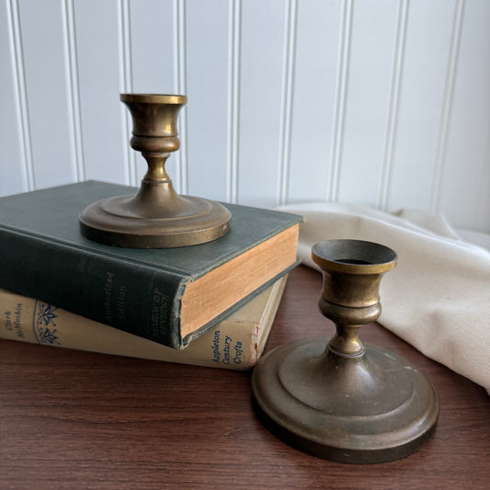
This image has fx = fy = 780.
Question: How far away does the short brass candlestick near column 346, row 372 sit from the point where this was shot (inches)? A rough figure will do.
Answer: 14 inches

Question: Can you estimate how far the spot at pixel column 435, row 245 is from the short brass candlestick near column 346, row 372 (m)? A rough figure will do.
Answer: 0.16 metres

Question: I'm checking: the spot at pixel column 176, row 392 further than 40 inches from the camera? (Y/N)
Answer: N

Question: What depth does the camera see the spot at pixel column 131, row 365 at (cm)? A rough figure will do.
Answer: 42 centimetres

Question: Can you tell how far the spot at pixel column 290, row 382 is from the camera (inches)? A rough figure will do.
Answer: 15 inches

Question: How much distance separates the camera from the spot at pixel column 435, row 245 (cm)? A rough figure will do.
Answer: 50 centimetres

